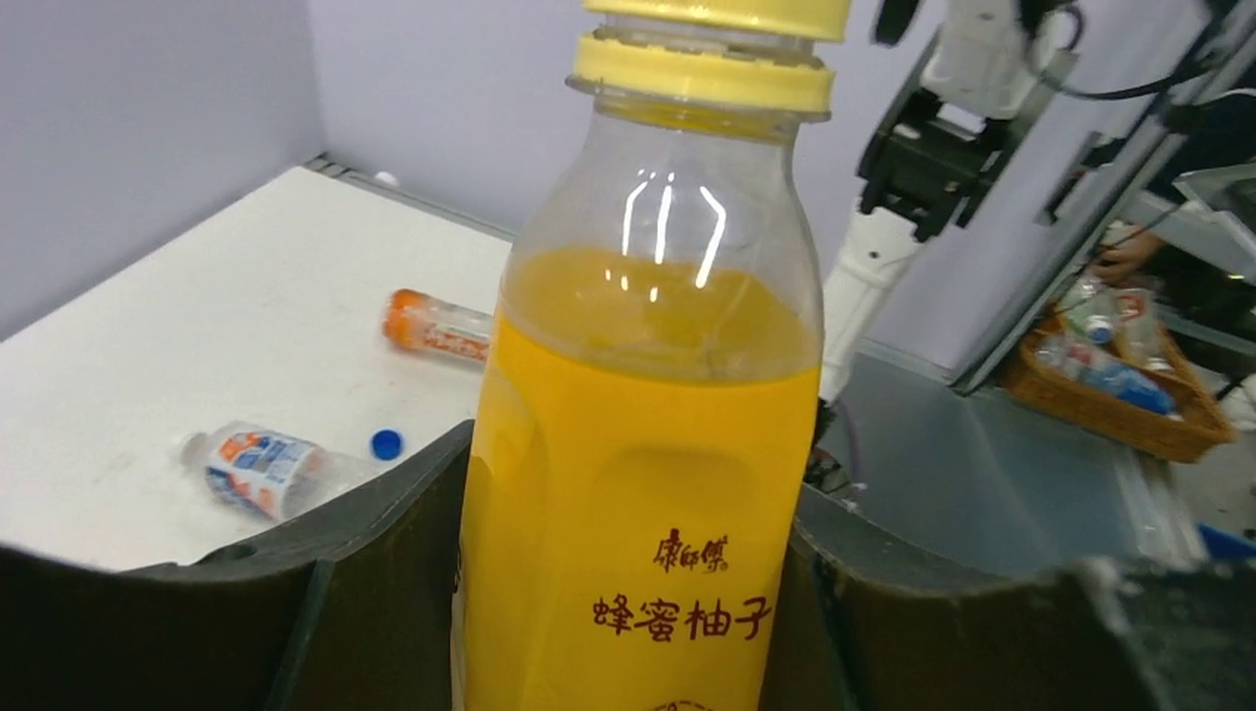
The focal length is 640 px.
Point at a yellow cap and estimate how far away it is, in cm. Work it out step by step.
Pixel: (699, 77)
Edges: (576, 58), (828, 93)
Span in pixels = √((828 − 576)² + (93 − 58)²) = 254 px
Real span ≈ 3.1 cm
Depth = focal length × real span ÷ span in pixels = 640 × 3.1 ÷ 254 = 7.8 cm
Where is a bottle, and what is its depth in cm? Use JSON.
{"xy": [647, 421], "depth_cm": 7.5}
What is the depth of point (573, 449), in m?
0.078
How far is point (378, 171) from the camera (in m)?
1.020
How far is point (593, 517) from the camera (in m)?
0.079
